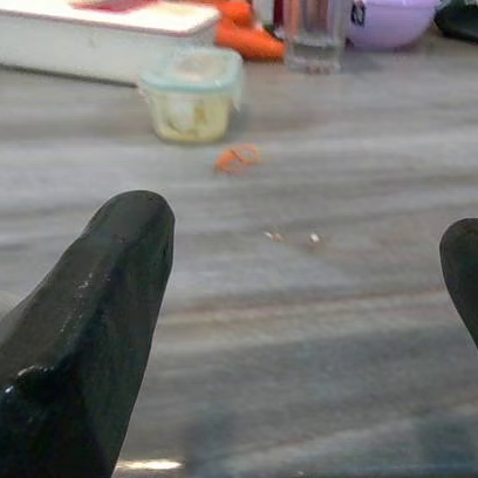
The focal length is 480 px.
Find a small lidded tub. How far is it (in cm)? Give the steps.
Pixel: (191, 91)
Edge pixels: (143, 95), (241, 95)
Apparent span = 241 - 143 = 98 px
Real span ≈ 6.8 cm
Depth = focal length · real span / apparent span = 480 · 6.8 / 98 = 33.3 cm
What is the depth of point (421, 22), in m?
0.574
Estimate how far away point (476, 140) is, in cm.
37.1
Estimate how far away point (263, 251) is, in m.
0.234
